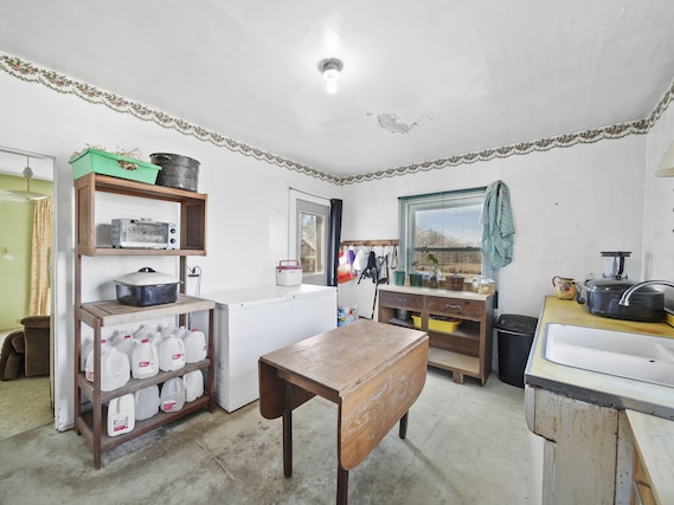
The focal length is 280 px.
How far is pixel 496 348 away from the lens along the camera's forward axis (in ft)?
10.0

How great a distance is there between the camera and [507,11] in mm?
1315

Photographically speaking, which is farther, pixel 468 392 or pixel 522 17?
pixel 468 392

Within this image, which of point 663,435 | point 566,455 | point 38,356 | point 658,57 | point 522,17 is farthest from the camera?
point 38,356

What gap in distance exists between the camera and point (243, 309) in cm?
215

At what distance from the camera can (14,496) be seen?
52.4 inches

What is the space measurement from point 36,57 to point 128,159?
2.49ft

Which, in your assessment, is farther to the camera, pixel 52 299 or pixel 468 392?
pixel 468 392

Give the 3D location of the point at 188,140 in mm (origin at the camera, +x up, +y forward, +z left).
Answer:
(988, 2408, 1311)

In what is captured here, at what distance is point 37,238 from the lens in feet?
13.3

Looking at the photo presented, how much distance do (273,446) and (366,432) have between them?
849 mm

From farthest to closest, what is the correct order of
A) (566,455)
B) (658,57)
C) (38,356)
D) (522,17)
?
(38,356) → (658,57) → (522,17) → (566,455)

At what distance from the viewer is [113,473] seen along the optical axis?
4.97 ft

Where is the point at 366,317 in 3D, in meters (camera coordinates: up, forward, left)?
(-0.90, 3.93, -0.39)

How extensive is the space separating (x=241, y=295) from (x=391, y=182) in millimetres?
2390

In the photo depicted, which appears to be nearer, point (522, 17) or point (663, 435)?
point (663, 435)

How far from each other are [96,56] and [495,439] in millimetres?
3478

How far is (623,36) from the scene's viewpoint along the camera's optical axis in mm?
1493

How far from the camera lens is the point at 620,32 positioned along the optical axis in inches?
57.9

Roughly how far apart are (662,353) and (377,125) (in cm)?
224

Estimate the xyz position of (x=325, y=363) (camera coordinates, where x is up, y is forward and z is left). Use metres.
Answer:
(-0.56, 1.42, 0.07)

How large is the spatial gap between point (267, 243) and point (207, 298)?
1036mm

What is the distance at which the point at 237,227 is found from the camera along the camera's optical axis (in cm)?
281
